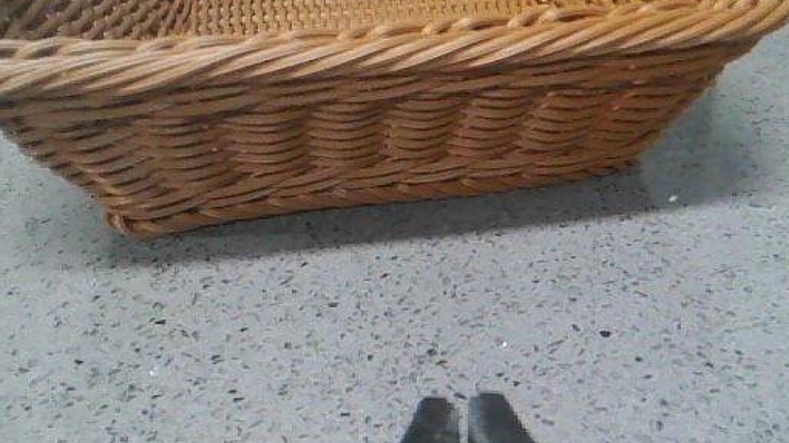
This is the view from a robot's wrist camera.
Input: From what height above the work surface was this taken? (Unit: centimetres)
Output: 13.3
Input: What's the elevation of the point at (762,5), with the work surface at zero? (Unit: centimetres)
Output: 6.5
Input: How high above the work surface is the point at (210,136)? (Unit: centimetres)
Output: 4.1
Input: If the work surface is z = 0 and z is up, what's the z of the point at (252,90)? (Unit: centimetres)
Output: 5.7
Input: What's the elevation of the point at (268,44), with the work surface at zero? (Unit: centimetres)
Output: 6.8
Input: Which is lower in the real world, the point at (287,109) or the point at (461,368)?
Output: point at (461,368)
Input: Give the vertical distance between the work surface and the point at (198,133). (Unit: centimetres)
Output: 4.4
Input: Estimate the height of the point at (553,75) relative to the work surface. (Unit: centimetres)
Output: 5.3
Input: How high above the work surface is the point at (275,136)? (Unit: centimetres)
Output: 3.9
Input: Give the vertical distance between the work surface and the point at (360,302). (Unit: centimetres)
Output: 0.0
